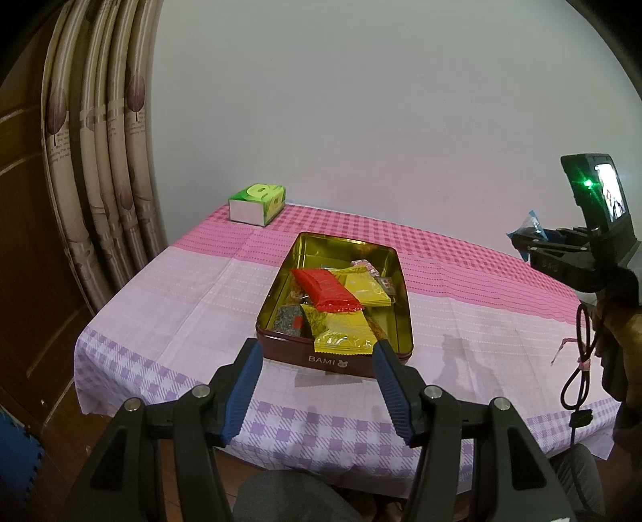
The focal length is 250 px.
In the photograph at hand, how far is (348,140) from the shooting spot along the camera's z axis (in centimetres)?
55.0

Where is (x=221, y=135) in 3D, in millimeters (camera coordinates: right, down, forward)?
(-278, -408, 595)

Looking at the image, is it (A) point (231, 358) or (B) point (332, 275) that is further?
(B) point (332, 275)

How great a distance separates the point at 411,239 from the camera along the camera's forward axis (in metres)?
0.578

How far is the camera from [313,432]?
0.685ft

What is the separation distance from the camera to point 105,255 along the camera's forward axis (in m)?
0.593

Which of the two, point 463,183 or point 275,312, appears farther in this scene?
point 463,183

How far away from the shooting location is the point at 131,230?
2.248 ft

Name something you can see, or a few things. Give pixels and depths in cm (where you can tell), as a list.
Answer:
- black cable [584,355]
- green tissue box [256,202]: 51.5 cm
- dark red tin [281,350]: 26.1 cm

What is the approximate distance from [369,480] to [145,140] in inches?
40.40

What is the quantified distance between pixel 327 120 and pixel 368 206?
25.4cm

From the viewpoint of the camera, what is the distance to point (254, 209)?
1.722 ft

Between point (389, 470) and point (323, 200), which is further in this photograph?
point (323, 200)

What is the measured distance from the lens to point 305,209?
0.658m

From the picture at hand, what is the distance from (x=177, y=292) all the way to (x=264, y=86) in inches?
21.60

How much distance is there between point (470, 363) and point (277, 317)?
0.288 meters

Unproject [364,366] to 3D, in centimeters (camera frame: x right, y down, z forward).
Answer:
(5.2, 10.0, 25.7)

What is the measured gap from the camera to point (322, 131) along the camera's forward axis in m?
0.549
